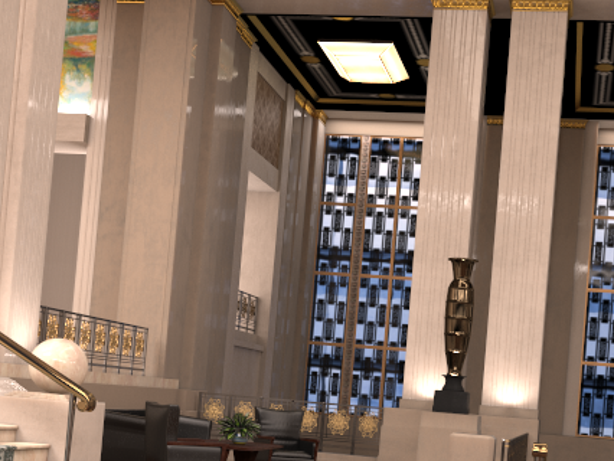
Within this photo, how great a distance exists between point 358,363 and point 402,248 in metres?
2.33

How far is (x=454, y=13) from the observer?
16849 mm

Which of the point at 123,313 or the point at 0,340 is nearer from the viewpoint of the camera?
the point at 0,340

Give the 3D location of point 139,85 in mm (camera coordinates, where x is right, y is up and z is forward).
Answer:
(-2194, 1876, 16848)

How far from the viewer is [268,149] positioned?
21.3 meters

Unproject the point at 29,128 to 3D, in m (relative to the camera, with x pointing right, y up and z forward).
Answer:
(-2.60, 0.94, 12.03)

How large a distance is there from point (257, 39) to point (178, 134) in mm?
3556

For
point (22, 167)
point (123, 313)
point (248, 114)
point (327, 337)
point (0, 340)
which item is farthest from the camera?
point (327, 337)

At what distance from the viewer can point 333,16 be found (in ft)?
59.6

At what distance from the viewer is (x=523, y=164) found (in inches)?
645

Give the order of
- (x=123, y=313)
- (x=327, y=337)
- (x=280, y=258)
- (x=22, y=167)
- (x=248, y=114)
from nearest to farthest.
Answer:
(x=22, y=167) < (x=123, y=313) < (x=248, y=114) < (x=280, y=258) < (x=327, y=337)

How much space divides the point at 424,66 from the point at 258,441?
320 inches

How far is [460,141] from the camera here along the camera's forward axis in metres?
16.6

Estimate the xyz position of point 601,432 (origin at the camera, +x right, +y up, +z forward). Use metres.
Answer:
(5.34, -3.67, 22.77)

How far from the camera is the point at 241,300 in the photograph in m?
20.7

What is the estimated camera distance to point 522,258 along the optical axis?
53.2 feet

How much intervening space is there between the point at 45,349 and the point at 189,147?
6.57 meters

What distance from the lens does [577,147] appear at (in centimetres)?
2300

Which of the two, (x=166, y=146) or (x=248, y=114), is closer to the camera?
(x=166, y=146)

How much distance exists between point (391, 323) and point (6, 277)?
508 inches

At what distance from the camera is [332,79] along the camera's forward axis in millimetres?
22331

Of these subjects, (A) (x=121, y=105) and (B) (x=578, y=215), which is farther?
(B) (x=578, y=215)

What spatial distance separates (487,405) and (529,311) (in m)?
1.30
